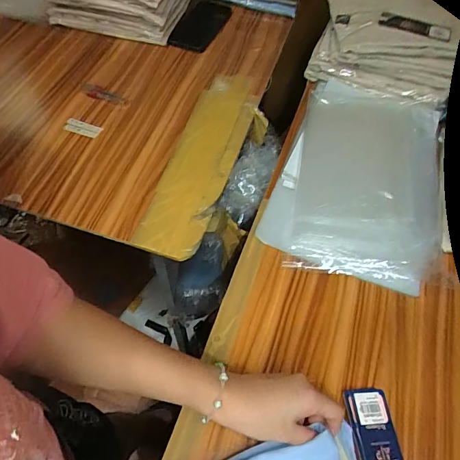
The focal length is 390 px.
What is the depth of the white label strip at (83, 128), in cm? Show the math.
Endpoints: (65, 123), (99, 134)
True size ~ 6.1 cm
Size in pixels = sqrt((99 - 65)**2 + (134 - 123)**2) = 36 px
Distance from the camera = focal length * true size / size in pixels = 390 * 6.1 / 36 = 66.1 cm
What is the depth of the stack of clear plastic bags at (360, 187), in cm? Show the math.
Endpoints: (389, 98), (337, 273)
True size ~ 28.1 cm
Size in pixels = sqrt((389 - 337)**2 + (273 - 98)**2) = 183 px
Distance from the camera = focal length * true size / size in pixels = 390 * 28.1 / 183 = 59.9 cm
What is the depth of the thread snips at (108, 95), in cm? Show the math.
Endpoints: (81, 88), (128, 101)
True size ~ 8.8 cm
Size in pixels = sqrt((128 - 81)**2 + (101 - 88)**2) = 49 px
Distance from the camera = focal length * true size / size in pixels = 390 * 8.8 / 49 = 70.0 cm
